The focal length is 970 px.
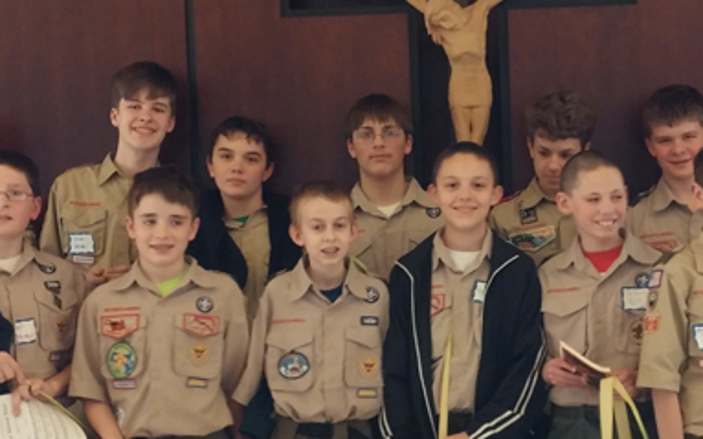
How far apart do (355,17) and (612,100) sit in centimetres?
93

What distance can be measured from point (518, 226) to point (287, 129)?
2.87ft

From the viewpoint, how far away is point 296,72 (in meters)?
3.38

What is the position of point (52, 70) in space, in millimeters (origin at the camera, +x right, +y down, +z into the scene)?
(-1042, -517, 3402)

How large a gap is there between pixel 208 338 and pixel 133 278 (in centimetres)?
26

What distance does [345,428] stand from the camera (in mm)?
2600

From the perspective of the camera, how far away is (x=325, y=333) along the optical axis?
103 inches

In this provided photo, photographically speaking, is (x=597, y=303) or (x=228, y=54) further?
(x=228, y=54)

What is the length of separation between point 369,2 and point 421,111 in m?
0.44

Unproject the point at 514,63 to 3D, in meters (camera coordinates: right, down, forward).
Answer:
(0.56, -0.54, 3.36)

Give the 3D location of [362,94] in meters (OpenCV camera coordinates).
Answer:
(0.04, -0.43, 3.37)

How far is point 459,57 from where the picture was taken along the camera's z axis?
3.29m

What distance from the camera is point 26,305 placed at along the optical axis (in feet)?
8.67

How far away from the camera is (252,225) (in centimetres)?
307

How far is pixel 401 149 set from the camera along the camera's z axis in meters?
3.05

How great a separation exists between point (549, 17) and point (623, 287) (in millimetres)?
1128

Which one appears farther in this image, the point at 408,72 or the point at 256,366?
the point at 408,72

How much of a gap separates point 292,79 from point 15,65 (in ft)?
3.18

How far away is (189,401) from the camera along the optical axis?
259cm

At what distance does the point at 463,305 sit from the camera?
8.64ft

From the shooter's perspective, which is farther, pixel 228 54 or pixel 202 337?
pixel 228 54
